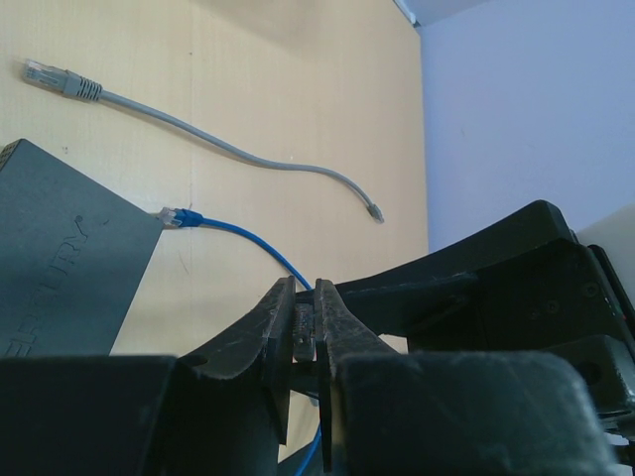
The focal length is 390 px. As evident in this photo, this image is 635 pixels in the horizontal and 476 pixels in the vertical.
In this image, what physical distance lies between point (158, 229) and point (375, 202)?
40.3cm

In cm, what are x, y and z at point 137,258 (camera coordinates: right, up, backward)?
(-12.6, -1.0, -26.5)

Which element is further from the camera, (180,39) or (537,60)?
(537,60)

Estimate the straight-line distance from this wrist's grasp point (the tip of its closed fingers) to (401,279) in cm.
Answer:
4.5

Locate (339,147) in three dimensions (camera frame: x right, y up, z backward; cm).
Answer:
(2.7, 13.4, -53.8)

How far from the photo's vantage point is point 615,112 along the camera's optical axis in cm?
66.4

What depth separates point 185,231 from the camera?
0.325m

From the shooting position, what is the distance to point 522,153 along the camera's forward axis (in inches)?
29.34

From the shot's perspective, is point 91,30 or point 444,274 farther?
point 91,30

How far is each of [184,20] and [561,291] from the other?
35.1 cm

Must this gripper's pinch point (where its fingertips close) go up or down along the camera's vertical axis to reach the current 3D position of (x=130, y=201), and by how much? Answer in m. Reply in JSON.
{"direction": "up", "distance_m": 0.047}

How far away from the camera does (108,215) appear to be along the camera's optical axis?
0.249 meters

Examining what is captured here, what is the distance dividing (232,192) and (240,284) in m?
0.088

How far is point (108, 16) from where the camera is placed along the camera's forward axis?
10.96 inches

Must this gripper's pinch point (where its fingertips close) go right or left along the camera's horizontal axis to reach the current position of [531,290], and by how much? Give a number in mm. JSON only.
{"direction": "right", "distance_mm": 92}

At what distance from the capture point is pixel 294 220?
0.447m

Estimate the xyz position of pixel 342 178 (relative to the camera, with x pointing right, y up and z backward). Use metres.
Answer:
(0.031, 0.090, -0.538)

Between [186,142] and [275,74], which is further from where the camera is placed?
[275,74]

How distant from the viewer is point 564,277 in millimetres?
147

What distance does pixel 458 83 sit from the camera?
0.818m

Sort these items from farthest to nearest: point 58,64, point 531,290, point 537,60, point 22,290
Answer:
point 537,60
point 58,64
point 22,290
point 531,290

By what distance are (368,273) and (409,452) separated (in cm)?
56.8

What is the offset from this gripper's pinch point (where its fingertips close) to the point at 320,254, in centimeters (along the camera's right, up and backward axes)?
(0.7, 0.3, -33.9)

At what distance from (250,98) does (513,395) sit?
0.409m

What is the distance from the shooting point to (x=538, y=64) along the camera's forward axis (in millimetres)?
734

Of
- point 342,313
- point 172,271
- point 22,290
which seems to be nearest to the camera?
point 342,313

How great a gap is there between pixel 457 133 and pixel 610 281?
2.416 ft
